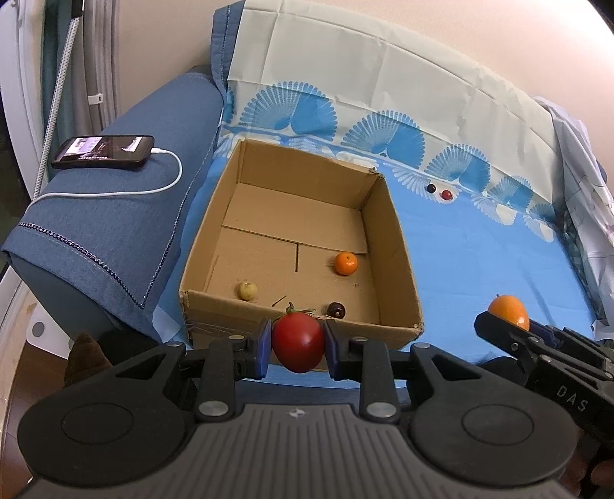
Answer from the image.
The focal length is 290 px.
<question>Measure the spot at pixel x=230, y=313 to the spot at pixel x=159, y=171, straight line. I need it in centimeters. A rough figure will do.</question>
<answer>Estimated: 24 cm.</answer>
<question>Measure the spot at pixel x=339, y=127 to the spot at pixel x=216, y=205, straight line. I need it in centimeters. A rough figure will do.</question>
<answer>Estimated: 52 cm.</answer>
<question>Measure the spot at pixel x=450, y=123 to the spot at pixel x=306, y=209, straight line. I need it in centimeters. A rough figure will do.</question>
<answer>Estimated: 60 cm.</answer>
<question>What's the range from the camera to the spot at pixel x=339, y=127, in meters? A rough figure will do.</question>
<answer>Estimated at 0.75 m.</answer>
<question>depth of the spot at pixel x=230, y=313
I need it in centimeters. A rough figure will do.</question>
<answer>29 cm or so.</answer>
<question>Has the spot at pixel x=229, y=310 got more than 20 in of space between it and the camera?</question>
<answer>nope</answer>
